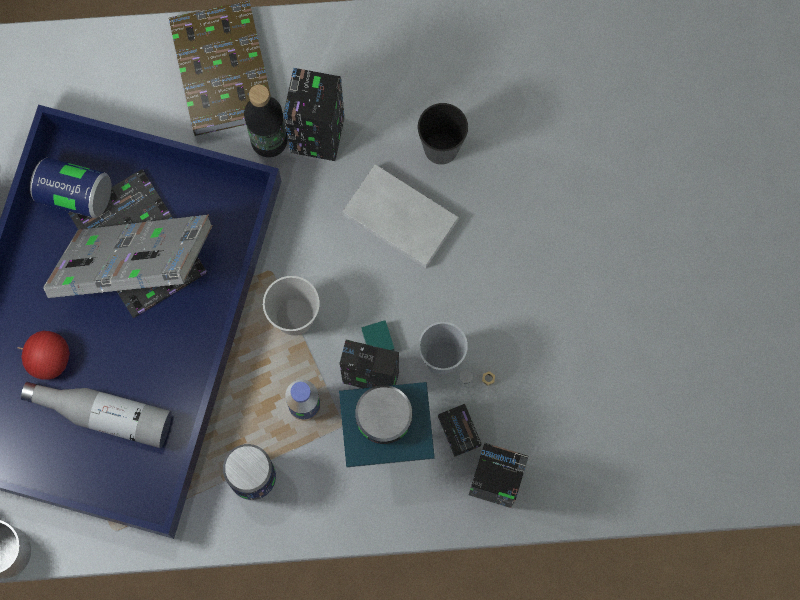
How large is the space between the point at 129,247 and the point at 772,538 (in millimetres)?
1561

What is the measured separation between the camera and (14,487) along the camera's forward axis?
2829mm

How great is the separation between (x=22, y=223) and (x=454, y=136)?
2.339 feet

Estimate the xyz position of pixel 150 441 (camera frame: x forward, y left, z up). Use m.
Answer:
(2.872, 0.387, -0.219)

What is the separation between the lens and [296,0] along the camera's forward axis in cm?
399.3

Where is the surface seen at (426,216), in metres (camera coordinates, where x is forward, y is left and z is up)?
(2.977, -0.043, 0.134)

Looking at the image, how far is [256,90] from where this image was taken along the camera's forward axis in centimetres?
280.3

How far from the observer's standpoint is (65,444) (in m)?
2.92

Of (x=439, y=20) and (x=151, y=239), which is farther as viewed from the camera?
(x=439, y=20)

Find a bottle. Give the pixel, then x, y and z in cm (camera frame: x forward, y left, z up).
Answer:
[265, 123], at (287.0, 20.8, 27.3)

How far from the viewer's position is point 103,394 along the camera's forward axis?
9.470 ft

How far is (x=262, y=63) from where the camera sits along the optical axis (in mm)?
3022

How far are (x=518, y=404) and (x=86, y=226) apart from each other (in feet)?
2.46

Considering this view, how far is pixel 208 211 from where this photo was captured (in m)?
3.00

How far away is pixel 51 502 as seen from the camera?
2.84 m

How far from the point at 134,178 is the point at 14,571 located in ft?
2.14

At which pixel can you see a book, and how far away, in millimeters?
[129, 256], 2861 millimeters
